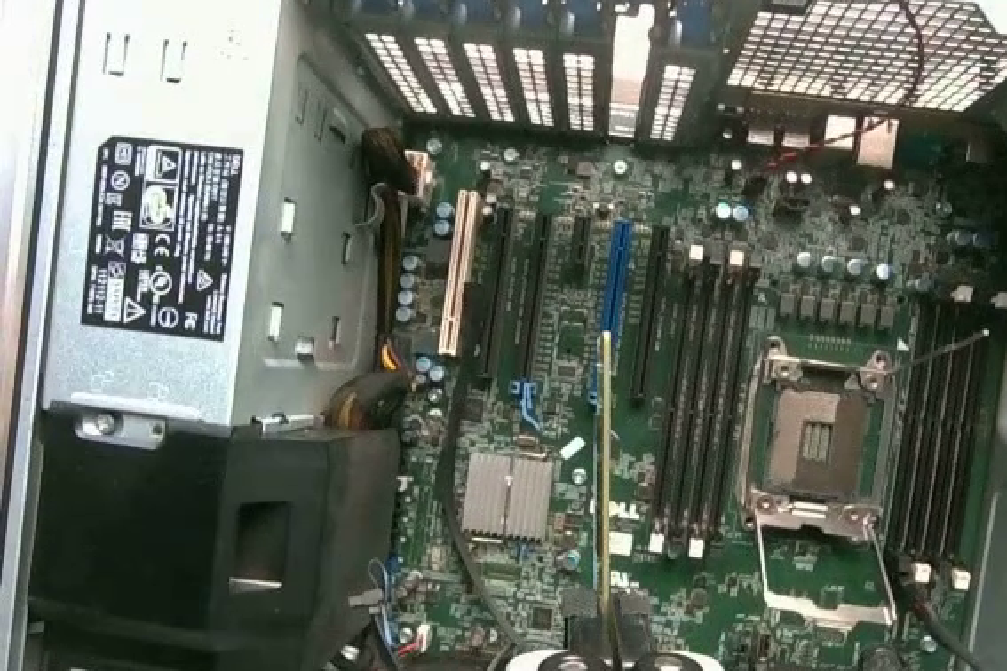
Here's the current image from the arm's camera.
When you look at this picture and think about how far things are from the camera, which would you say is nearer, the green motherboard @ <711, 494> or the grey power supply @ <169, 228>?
grey power supply
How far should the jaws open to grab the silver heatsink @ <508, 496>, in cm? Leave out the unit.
4.5
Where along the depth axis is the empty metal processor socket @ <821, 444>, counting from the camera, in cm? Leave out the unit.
36.7
